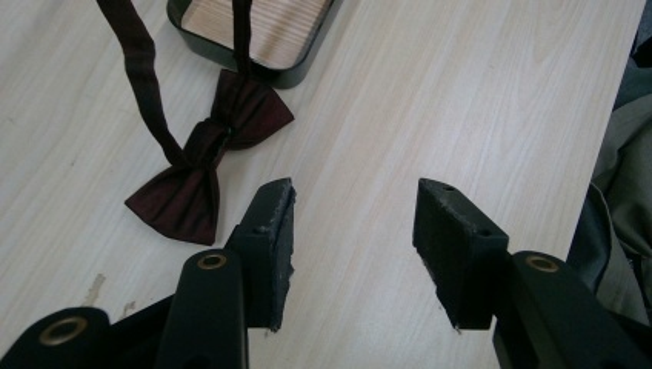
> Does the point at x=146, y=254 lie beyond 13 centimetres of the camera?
yep
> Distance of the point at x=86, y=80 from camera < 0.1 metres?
nope
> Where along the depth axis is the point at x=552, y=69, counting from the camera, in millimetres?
It's roughly 263 millimetres from the lens.
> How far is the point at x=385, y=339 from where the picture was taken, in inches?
The depth is 8.7 inches.
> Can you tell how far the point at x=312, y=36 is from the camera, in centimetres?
Close to 24.3 centimetres.
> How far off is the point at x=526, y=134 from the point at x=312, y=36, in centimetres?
Estimated: 17.7 centimetres.
